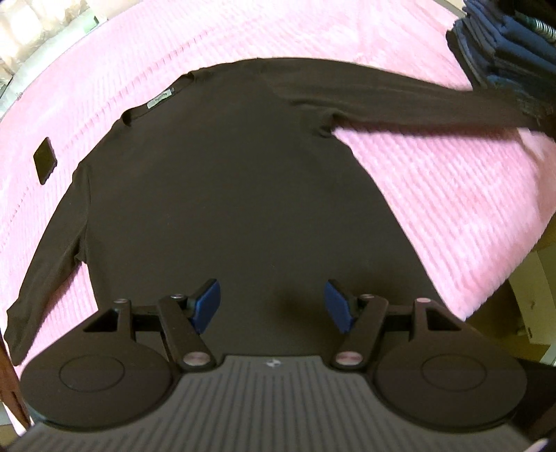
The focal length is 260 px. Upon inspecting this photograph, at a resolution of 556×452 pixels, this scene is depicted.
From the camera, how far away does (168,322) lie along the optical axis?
81mm

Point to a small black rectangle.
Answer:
(45, 160)

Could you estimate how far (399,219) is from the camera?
0.328 meters

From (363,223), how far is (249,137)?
0.676 ft

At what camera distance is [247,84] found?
410 mm

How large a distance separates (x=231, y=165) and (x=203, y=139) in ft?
0.240

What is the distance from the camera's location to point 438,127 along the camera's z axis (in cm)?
35.8

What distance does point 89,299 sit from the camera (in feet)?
1.133

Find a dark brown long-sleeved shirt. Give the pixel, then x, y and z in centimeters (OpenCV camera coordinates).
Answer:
[225, 191], at (-7.2, -5.0, 36.1)

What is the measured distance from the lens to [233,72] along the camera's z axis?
16.73 inches

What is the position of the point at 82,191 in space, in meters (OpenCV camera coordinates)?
(-0.373, -0.070, 0.398)

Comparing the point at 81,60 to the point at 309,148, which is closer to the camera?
the point at 309,148

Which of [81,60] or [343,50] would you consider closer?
[343,50]

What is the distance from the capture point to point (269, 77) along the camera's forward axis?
408 mm

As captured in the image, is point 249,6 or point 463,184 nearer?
point 463,184

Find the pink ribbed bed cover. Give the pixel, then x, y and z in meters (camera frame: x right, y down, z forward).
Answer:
(451,209), at (0.257, -0.027, 0.324)

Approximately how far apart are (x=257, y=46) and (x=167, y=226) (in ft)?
1.336

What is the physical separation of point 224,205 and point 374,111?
0.901 ft

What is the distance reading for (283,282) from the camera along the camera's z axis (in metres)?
0.322

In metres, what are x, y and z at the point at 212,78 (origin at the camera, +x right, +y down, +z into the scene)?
(-0.123, -0.281, 0.429)
